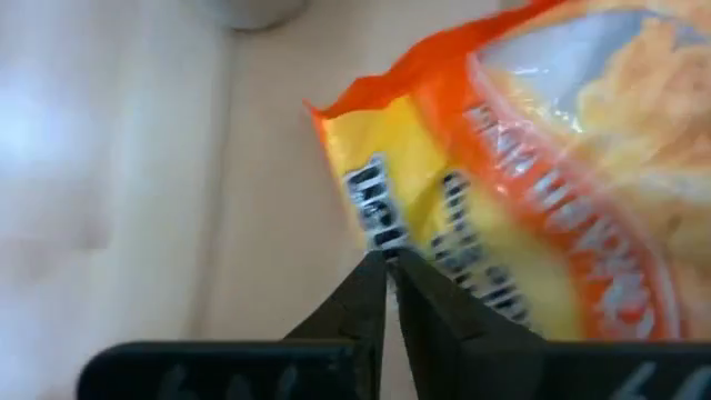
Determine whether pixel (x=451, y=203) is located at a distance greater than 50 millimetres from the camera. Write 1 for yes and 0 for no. 1
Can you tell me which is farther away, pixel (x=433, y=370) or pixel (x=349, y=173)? pixel (x=349, y=173)
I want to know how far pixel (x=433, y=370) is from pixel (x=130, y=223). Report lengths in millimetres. around 115 millimetres
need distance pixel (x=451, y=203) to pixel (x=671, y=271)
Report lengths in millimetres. around 59 millimetres
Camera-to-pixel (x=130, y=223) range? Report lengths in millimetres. around 128 millimetres
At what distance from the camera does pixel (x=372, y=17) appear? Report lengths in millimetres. around 128 millimetres
